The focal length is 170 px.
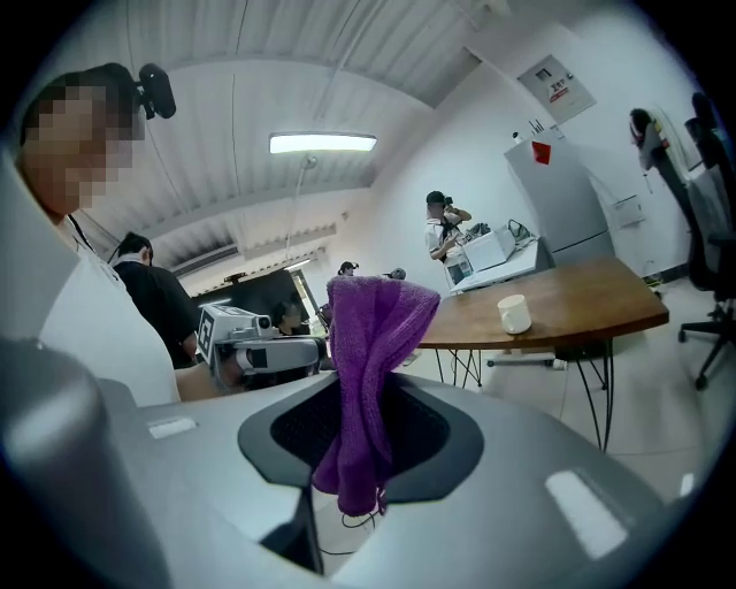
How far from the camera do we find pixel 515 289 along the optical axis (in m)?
0.708

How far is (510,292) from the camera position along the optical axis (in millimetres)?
710

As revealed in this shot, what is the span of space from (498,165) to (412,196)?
4.656ft

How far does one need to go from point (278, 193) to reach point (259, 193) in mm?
306

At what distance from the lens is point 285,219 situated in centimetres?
342.7

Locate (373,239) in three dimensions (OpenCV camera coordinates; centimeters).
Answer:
(15.5, -117.6, 386.4)

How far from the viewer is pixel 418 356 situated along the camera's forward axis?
207.7 centimetres

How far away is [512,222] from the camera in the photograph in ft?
5.329

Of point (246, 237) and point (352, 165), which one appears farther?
point (246, 237)

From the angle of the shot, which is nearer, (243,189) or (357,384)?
(357,384)

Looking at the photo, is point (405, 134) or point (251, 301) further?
point (405, 134)

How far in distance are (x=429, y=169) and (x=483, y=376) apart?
272.8 centimetres

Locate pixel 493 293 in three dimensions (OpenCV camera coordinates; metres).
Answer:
(0.692, 0.013, 0.822)

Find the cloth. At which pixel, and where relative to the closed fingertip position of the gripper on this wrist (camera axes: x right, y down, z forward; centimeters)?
(369, 381), offset (0.9, -0.3, -1.5)

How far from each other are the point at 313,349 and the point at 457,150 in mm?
2783

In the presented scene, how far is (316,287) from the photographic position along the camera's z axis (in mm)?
5355

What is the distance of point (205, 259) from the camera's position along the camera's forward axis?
2.502 metres

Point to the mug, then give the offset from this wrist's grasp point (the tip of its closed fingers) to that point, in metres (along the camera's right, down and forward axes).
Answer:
[513, 314], offset (0.439, 0.015, 0.314)

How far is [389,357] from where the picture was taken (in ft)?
0.313
